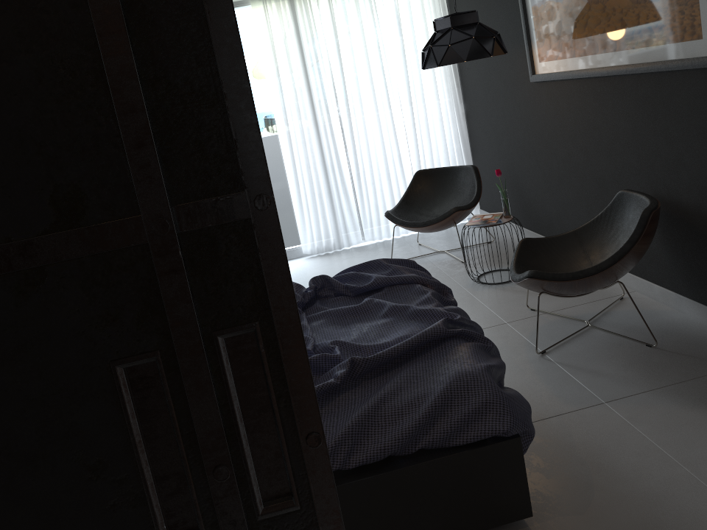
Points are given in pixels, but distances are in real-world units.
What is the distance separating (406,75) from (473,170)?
1234 millimetres

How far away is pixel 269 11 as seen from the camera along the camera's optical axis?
5806 millimetres

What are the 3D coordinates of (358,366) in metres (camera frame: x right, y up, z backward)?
(0.02, -0.37, -2.43)

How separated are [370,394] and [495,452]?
0.46 metres

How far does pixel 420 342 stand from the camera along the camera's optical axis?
8.21 feet

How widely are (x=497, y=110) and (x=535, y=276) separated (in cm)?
259

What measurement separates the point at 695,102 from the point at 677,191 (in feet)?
1.68

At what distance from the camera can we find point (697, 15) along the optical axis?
2927 mm

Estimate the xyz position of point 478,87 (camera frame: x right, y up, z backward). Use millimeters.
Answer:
(1138, 1617, -5818)

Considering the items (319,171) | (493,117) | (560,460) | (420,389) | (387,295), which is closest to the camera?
(420,389)

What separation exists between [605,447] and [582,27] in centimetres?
253

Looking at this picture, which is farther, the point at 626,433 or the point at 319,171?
the point at 319,171

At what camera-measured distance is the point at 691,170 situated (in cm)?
328

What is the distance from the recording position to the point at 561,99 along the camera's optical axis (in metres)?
4.38

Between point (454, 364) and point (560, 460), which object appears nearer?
point (454, 364)

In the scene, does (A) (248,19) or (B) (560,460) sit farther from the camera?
(A) (248,19)

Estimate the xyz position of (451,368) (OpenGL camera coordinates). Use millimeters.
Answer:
(347, -363, -2349)

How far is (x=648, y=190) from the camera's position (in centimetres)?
368

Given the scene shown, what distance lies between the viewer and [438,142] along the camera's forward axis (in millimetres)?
6386

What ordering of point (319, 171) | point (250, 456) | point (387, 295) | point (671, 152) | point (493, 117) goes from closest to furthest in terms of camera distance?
point (250, 456) → point (387, 295) → point (671, 152) → point (493, 117) → point (319, 171)

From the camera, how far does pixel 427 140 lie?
6.32 meters

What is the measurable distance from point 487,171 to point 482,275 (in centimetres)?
159

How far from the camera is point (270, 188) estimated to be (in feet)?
2.72
